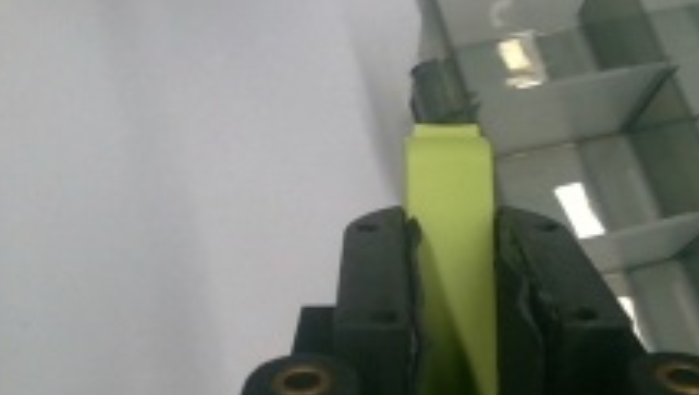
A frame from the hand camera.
### which one closer to camera, pixel [507, 171] or the flat yellow-green plastic strip located at [449, 305]? Answer in a sentence.
In the comparison between pixel [507, 171] and the flat yellow-green plastic strip located at [449, 305], the closer to the camera is the flat yellow-green plastic strip located at [449, 305].

### Say the depth of pixel [204, 377]. A rough figure will do. Tell me briefly.
Pixel [204, 377] has a depth from the camera of 21 cm.

### From the camera's point of view, is pixel [475, 393] or pixel [622, 106] farther away? Answer in a sentence.
Checking pixel [622, 106] against pixel [475, 393], the farther from the camera turns out to be pixel [622, 106].

